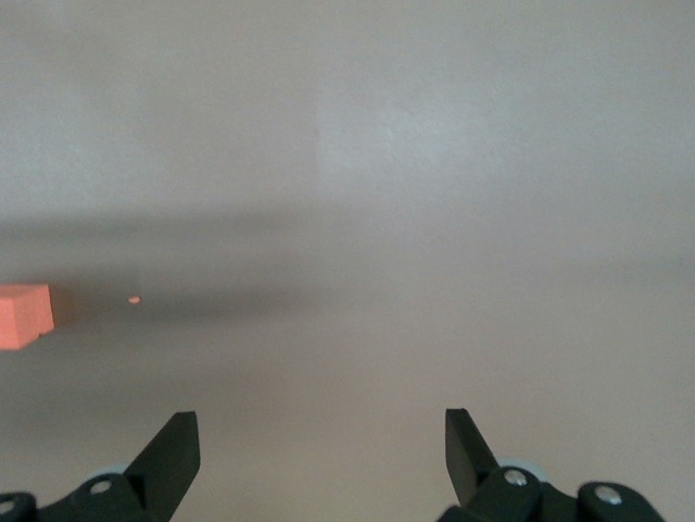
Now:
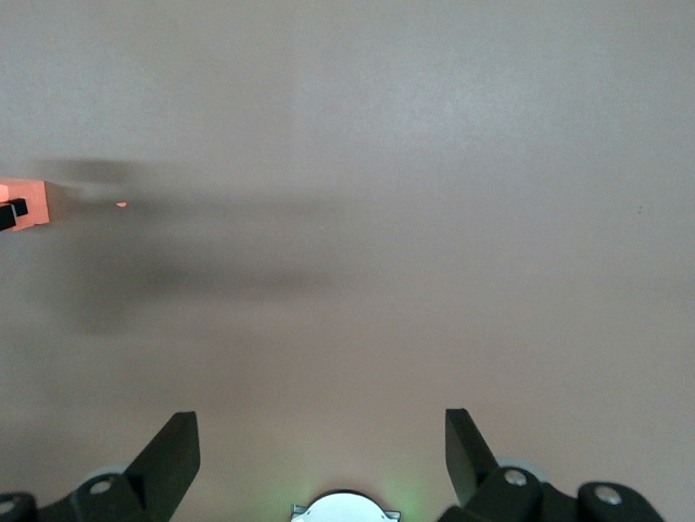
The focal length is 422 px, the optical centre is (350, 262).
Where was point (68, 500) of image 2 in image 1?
on the gripper
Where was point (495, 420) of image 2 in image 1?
hidden
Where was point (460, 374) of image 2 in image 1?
[512, 444]
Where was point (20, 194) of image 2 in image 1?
[24, 305]
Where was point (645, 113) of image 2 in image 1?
[679, 164]
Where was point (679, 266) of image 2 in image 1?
out of view
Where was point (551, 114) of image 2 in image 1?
[586, 173]
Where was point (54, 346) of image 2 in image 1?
[64, 461]
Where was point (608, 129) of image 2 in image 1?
[644, 183]
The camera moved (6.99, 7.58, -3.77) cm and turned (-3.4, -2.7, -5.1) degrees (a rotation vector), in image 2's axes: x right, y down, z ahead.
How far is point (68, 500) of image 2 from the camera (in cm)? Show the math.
Same point in image 1: it moves with the camera, so can't triangulate
Depth by eye ≈ 10.1 cm
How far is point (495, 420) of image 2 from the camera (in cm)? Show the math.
Same point in image 1: hidden, so can't triangulate
Depth by eye ≈ 66.3 cm
